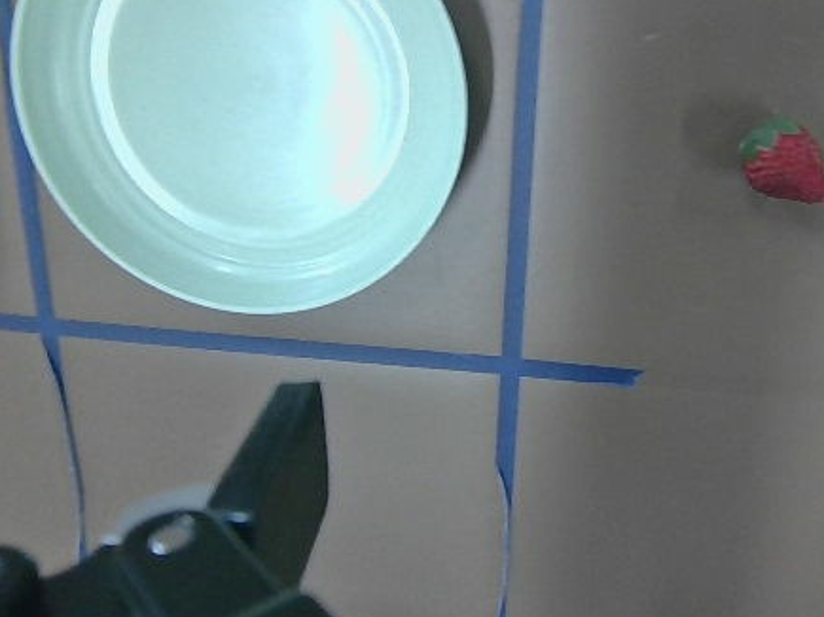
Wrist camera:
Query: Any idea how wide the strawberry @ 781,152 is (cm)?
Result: Approximately 3.1 centimeters
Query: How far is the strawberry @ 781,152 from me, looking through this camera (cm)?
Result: Approximately 35.3 centimeters
